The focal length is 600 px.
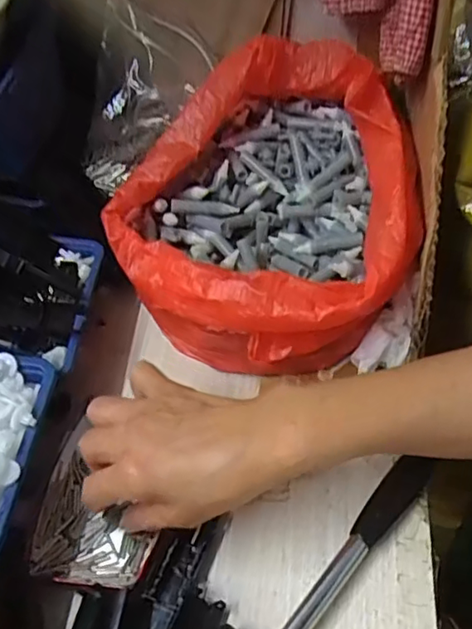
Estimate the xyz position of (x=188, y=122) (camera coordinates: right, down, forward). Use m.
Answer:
(-0.033, -0.137, 0.453)

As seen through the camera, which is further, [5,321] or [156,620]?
[5,321]

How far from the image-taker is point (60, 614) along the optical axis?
32.3 centimetres

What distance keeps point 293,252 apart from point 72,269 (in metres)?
0.160

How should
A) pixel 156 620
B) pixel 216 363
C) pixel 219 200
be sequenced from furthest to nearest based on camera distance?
pixel 219 200, pixel 216 363, pixel 156 620

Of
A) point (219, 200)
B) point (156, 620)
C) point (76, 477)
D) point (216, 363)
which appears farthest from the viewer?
point (219, 200)

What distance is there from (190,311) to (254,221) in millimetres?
112

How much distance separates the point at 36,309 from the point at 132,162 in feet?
0.505

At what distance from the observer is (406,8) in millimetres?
420

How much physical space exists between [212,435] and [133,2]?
0.370 metres

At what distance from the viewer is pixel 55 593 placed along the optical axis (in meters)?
0.331

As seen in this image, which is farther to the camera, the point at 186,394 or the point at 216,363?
the point at 216,363

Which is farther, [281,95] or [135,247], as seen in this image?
[281,95]

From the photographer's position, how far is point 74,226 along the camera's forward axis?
1.548ft

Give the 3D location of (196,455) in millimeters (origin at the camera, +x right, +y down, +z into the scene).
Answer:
(-20, 70, 293)

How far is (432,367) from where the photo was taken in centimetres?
31.4

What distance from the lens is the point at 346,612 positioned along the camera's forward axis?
312 millimetres

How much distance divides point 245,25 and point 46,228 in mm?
230

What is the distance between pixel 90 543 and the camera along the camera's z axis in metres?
0.352

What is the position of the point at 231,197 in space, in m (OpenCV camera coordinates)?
(-0.003, -0.088, 0.468)

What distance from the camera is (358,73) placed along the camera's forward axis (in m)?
0.453

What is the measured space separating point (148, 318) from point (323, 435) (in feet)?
0.643

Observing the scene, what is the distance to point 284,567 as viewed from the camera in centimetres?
33.4
